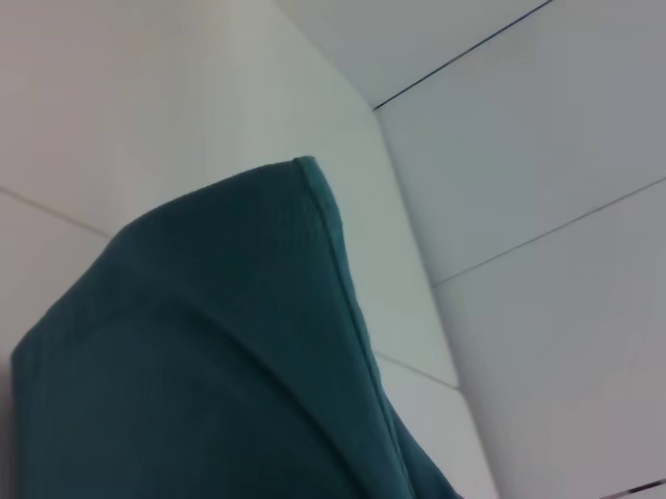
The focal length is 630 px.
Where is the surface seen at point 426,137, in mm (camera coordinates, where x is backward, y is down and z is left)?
(-1188, -218, -187)

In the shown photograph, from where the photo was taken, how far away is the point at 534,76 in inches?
43.26

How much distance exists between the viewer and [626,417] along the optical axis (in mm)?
879

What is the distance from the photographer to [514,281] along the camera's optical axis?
102.2cm

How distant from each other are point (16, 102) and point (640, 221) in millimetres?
848

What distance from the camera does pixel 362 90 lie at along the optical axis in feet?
3.98

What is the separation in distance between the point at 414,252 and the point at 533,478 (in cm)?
39.6

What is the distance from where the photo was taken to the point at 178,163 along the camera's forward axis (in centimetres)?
56.7

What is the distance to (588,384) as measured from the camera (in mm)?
918

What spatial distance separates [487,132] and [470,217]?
0.519ft

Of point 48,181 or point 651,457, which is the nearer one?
point 48,181

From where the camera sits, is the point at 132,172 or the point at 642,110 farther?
the point at 642,110

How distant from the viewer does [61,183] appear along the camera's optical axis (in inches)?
16.92

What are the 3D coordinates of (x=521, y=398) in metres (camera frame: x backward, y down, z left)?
(-0.962, 0.218, -0.295)

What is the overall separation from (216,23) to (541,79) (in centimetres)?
58.9

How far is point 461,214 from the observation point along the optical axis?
110.6 centimetres
